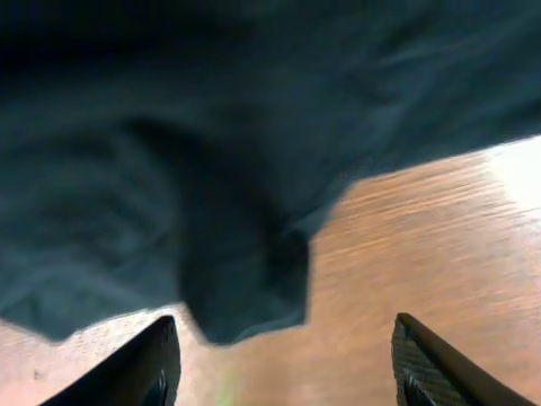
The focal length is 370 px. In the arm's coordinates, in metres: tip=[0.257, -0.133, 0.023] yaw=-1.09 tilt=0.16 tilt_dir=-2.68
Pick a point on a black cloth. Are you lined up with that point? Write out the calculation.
Black cloth: pixel (248, 296)
Spot straight below the gripper: (287, 247)
Gap right in the picture ≈ -0.014 m
Gap up in the picture ≈ -0.022 m
Picture right, in the arm's axes = (cos(yaw), sin(yaw)) = (cos(-1.09), sin(-1.09)) = (0.462, -0.887)
Picture up, in the arm's axes = (-sin(yaw), cos(yaw)) = (0.887, 0.462)
Move = gap right × picture right + gap up × picture up = -0.014 × (0.462, -0.887) + (-0.022) × (0.887, 0.462) = (-0.026, 0.002) m
New position = tip + move = (0.257, -0.133) + (-0.026, 0.002) = (0.231, -0.131) m
Length of the move = √((-0.026)² + 0.002²) = 0.026 m
Lined up (within 0.02 m)? 0.026 ≥ 0.02, so no
